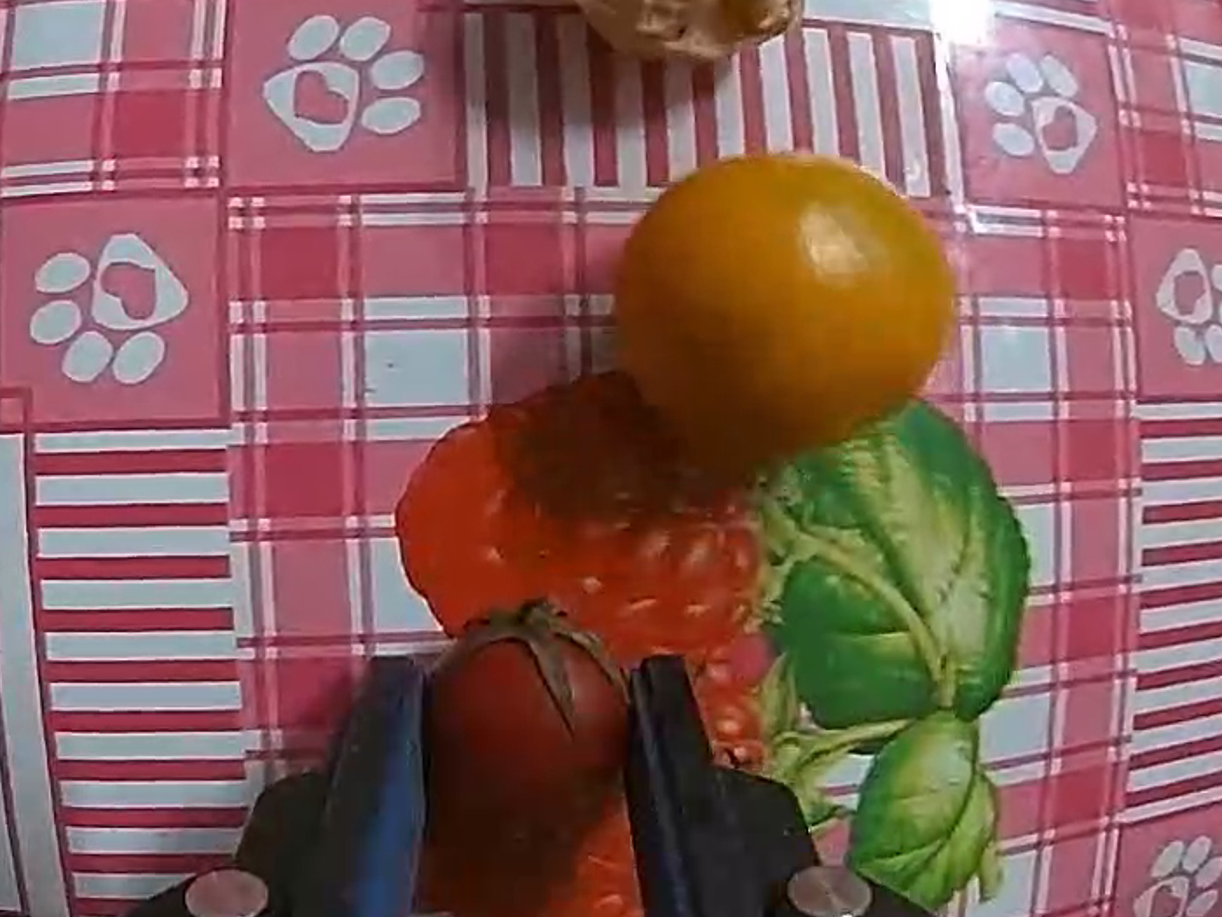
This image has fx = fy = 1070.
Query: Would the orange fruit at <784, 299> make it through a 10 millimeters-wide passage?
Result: nope
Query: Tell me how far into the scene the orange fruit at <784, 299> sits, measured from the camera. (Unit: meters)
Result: 0.102 meters
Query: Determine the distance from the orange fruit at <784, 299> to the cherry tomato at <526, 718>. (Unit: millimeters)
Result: 50 millimeters
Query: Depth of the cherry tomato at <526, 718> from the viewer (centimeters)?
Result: 10.8 centimeters
